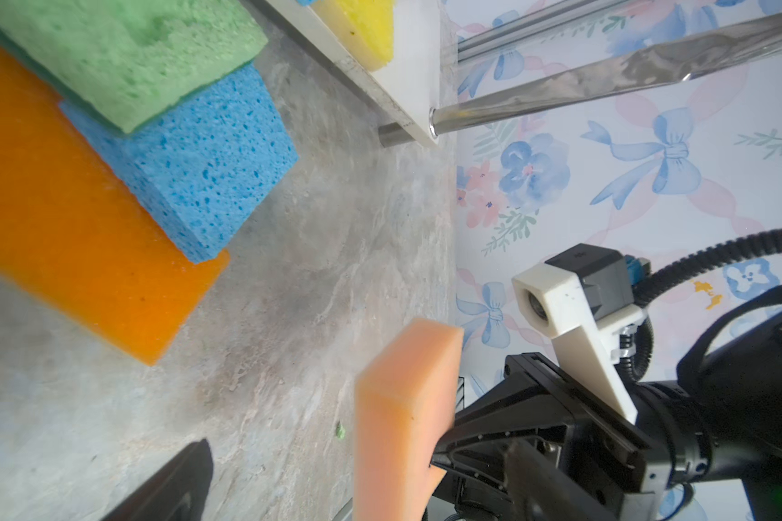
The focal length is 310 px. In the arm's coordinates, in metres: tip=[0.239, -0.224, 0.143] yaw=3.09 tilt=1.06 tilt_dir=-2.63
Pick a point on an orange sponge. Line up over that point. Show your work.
Orange sponge: pixel (44, 199)
Spot straight below the gripper: (147, 385)
Offset right in the image ≈ -0.046 m
Offset up in the image ≈ 0.082 m
Image right, in the arm's axes = (cos(yaw), sin(yaw)) = (cos(3.09), sin(3.09)) = (-0.999, 0.052)
Image up, in the arm's axes = (-sin(yaw), cos(yaw)) = (-0.052, -0.999)
Move = offset right × image right + offset up × image up = -0.046 × (-0.999, 0.052) + 0.082 × (-0.052, -0.999) = (0.042, -0.084) m
New position = tip + move = (0.239, -0.224) + (0.042, -0.084) = (0.281, -0.308) m
Distance to move = √(0.042² + (-0.084)²) = 0.094 m
Lined up to begin with (within 0.02 m)? 0.094 ≥ 0.02, so no
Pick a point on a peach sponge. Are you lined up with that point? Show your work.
Peach sponge: pixel (401, 427)
Spot straight below the gripper: (147, 385)
Offset right in the image ≈ 0.036 m
Offset up in the image ≈ -0.004 m
Image right, in the arm's axes = (cos(yaw), sin(yaw)) = (cos(3.09), sin(3.09)) = (-0.999, 0.052)
Image up, in the arm's axes = (-sin(yaw), cos(yaw)) = (-0.052, -0.999)
Move = offset right × image right + offset up × image up = 0.036 × (-0.999, 0.052) + (-0.004) × (-0.052, -0.999) = (-0.036, 0.006) m
New position = tip + move = (0.239, -0.224) + (-0.036, 0.006) = (0.203, -0.218) m
Distance to move = √((-0.036)² + 0.006²) = 0.036 m
Lined up (within 0.02 m)? 0.036 ≥ 0.02, so no
